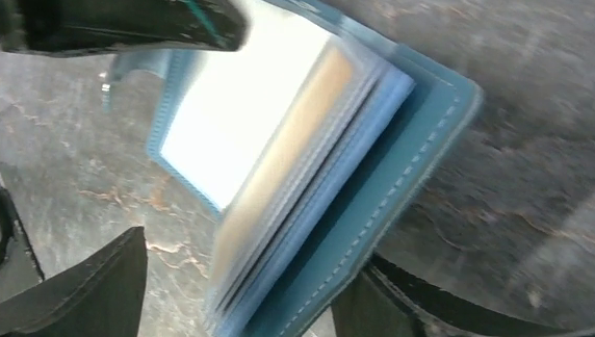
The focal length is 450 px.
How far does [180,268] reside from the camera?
8.83 inches

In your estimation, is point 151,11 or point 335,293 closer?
point 335,293

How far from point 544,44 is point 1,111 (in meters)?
0.444

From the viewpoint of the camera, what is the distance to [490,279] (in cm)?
14.0

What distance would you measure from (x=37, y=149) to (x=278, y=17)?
0.274 meters

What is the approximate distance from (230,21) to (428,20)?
6.9 cm

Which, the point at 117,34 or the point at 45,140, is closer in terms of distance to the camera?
the point at 117,34

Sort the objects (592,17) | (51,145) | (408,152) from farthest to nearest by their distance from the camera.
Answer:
1. (51,145)
2. (592,17)
3. (408,152)

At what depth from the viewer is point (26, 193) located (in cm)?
35.2

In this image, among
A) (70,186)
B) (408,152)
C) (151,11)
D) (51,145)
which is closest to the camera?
(408,152)

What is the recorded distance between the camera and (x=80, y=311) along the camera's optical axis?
78 millimetres

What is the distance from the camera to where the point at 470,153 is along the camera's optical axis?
14.6 cm

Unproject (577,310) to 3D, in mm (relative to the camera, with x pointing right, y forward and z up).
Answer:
(73, 127, -38)

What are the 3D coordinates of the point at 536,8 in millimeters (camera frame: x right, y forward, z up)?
(68, 140, 46)

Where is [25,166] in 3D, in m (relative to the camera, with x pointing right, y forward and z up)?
(-0.233, 0.358, 0.002)

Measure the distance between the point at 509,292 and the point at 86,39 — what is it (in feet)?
0.529

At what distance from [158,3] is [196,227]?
108mm

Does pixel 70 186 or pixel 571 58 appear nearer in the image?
pixel 571 58

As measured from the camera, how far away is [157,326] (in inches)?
9.10

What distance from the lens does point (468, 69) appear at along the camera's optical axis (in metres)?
0.149

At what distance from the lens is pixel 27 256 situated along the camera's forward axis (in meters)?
0.338

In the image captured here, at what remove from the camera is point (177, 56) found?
19.3cm

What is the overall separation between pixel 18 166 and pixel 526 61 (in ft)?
1.267
